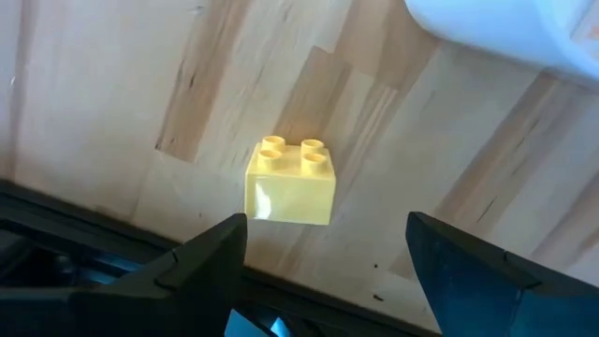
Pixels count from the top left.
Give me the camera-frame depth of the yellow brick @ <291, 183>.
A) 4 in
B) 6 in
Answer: A
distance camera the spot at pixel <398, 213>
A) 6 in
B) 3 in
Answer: A
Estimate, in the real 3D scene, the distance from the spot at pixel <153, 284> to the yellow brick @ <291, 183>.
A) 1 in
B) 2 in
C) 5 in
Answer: B
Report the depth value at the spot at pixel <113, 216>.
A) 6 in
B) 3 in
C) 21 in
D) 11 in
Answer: A
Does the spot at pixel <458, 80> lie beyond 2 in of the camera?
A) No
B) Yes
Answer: B
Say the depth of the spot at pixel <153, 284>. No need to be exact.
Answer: 2 in.
